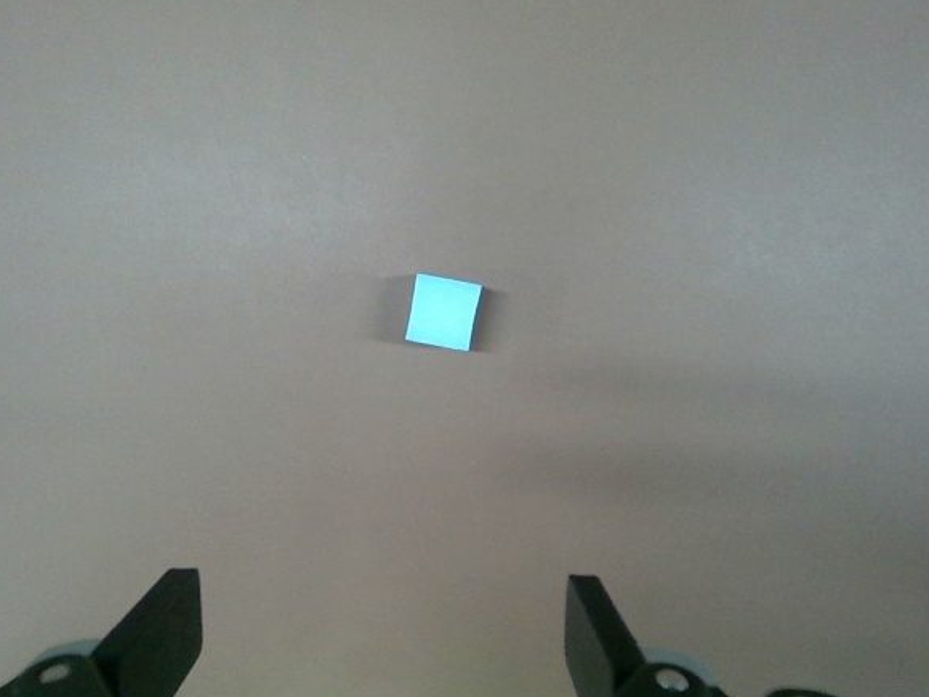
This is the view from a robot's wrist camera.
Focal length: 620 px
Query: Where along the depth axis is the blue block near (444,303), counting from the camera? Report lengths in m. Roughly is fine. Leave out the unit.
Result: 0.56
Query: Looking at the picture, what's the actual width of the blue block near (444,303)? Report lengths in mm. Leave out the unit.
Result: 57
